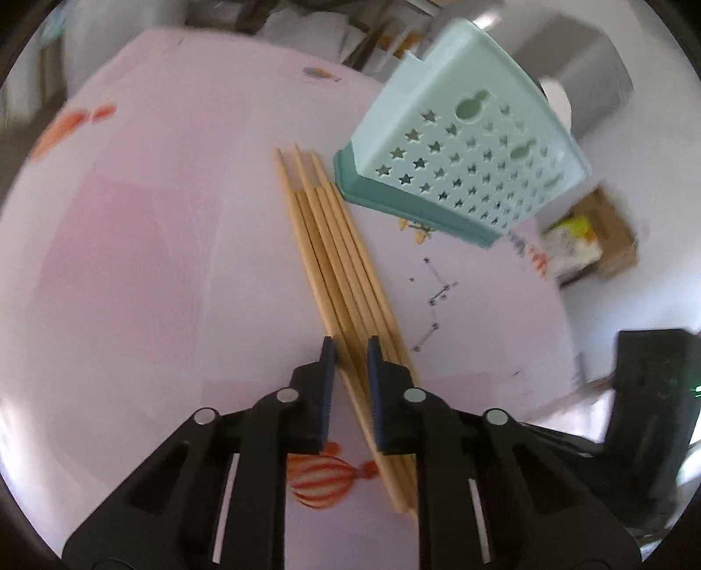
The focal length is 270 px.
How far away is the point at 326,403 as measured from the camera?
81mm

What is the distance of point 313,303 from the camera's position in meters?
0.141

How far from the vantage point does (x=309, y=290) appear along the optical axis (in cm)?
14.3

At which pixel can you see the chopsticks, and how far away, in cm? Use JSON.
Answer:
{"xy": [338, 272], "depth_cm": 15.1}

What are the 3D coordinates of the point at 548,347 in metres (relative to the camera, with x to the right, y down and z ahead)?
(0.241, 0.084, 0.259)

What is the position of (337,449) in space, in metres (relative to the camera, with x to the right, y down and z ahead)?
(-0.007, 0.082, 0.111)

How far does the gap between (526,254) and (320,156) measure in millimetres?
311

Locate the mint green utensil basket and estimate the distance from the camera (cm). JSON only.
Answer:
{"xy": [465, 158], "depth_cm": 15.7}

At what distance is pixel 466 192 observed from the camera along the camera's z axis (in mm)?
189

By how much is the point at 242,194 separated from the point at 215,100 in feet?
0.375

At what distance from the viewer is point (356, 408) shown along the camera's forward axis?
124mm

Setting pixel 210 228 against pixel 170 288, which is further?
pixel 210 228

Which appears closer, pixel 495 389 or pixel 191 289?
pixel 191 289

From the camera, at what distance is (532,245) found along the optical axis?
365 millimetres

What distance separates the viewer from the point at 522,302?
0.855 ft

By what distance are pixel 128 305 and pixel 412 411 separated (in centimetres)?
12.5

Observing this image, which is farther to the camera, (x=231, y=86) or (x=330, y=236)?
(x=231, y=86)

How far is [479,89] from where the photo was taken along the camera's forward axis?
0.353ft

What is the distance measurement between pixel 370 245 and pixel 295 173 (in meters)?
0.073

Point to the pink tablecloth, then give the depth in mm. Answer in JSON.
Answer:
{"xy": [132, 246], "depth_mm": 101}
